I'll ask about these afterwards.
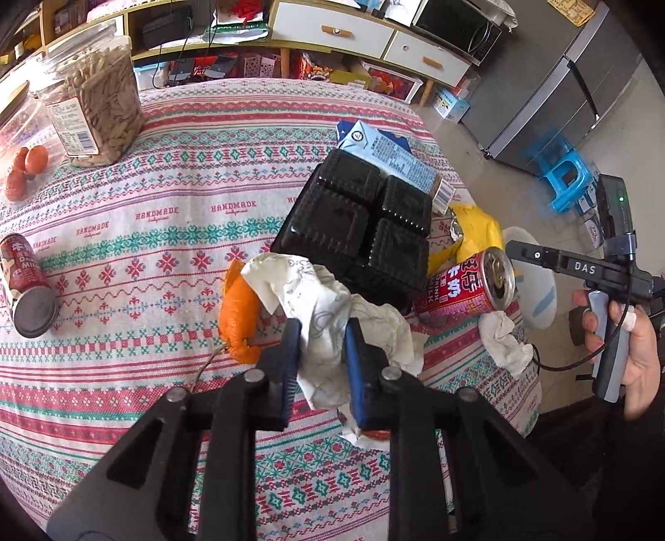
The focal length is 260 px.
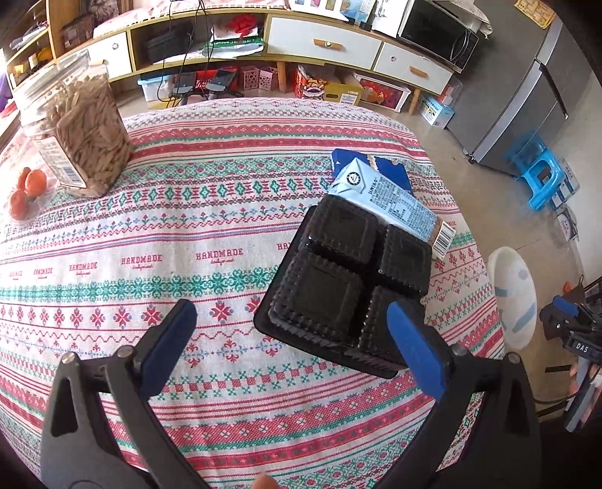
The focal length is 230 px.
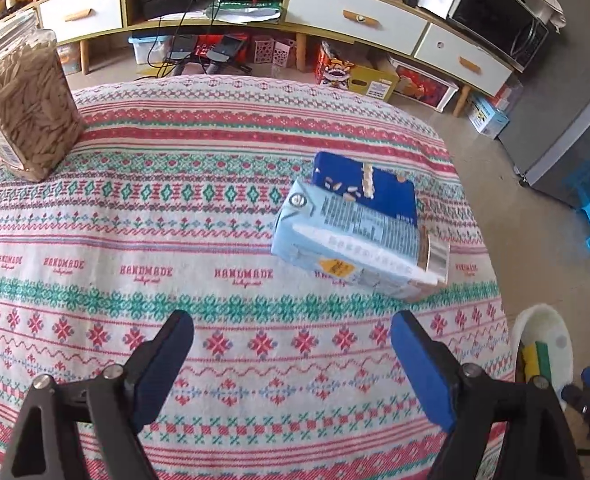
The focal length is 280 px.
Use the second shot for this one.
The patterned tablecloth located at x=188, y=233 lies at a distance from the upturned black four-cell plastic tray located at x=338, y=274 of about 13.2 centimetres.
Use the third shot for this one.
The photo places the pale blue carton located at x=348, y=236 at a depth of 15.4 centimetres.
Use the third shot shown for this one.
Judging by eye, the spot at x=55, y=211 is 16.4 centimetres from the camera.
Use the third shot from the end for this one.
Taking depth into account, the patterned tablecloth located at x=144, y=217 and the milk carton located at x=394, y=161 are 22.0 centimetres apart.
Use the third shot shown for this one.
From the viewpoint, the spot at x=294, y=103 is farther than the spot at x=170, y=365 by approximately 19.8 centimetres.
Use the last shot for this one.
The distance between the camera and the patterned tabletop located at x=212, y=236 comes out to 19.3 centimetres.
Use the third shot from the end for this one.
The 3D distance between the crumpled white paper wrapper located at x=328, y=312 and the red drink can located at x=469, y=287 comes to 10.6 centimetres.
